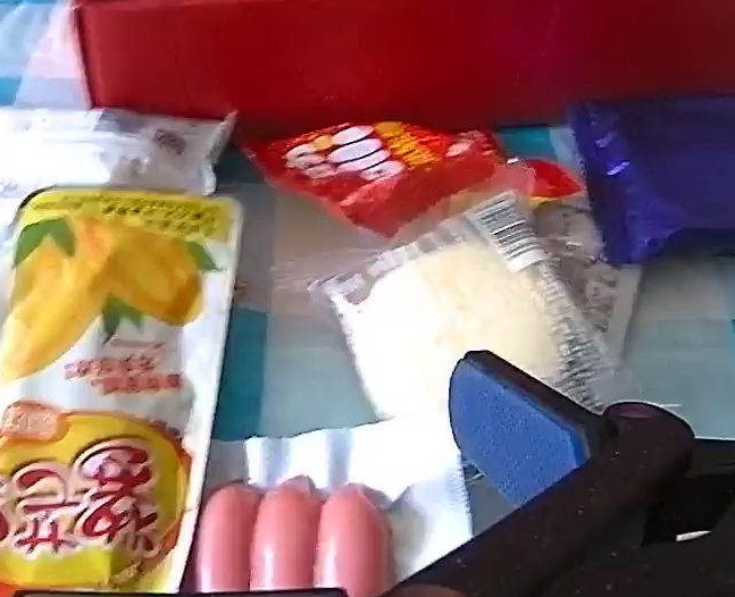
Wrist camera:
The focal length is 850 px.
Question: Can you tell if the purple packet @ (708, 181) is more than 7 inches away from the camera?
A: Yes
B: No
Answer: A

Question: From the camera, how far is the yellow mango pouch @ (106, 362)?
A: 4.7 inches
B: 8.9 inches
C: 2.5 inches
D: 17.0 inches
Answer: B

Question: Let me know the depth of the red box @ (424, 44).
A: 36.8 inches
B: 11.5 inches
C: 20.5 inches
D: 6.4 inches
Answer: B

